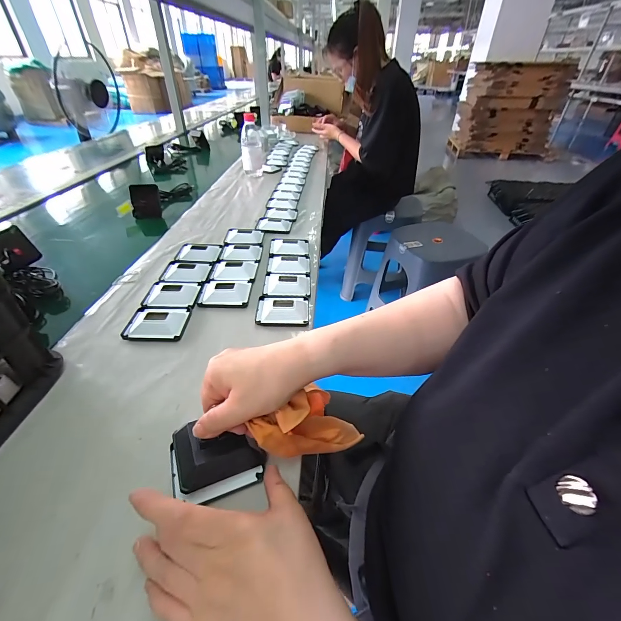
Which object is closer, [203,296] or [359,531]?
[359,531]

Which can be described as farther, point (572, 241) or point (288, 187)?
point (288, 187)

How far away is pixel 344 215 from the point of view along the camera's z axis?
5.757 feet

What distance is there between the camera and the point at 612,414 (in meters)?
0.14

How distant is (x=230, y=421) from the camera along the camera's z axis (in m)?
0.25

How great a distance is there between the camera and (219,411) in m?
0.25

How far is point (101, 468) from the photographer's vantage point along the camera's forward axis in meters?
0.29

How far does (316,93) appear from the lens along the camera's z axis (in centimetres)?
179.1

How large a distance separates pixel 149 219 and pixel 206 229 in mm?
175

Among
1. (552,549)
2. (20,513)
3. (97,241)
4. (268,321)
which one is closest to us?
(552,549)

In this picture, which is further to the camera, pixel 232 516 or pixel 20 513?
pixel 20 513

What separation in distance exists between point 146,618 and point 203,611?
1.94 inches

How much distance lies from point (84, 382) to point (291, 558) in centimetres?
31.2

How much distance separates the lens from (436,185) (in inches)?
97.11

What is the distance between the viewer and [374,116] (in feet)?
4.34

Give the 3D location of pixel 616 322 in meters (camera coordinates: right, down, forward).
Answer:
(0.147, 0.006, 0.150)

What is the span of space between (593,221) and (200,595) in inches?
13.17

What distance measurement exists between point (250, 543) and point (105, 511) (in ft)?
0.48

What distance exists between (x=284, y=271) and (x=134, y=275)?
26.2 cm

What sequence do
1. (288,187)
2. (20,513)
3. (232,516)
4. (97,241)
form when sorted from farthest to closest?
(288,187)
(97,241)
(20,513)
(232,516)

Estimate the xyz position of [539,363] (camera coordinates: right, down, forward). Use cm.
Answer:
(12.8, 3.0, 17.3)

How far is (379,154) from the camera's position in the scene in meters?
1.54

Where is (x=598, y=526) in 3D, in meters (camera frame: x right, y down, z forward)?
(0.119, 0.089, 0.128)
